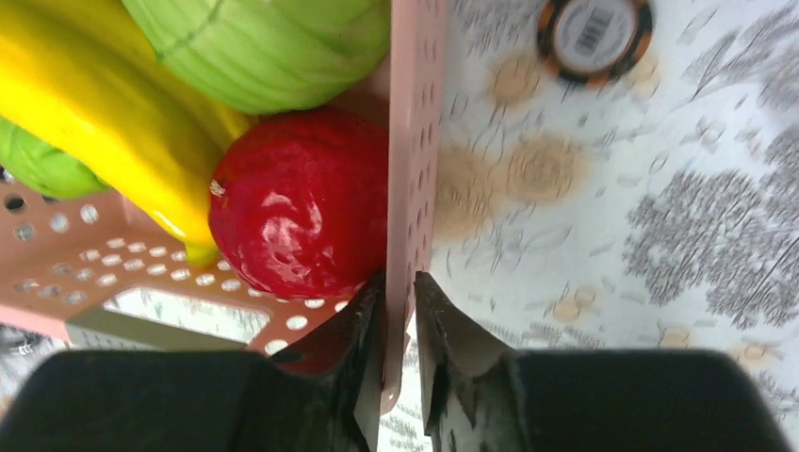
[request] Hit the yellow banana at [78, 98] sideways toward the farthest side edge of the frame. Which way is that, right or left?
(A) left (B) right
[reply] (B) right
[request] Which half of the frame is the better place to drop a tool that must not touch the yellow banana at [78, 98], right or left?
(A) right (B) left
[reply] (A) right
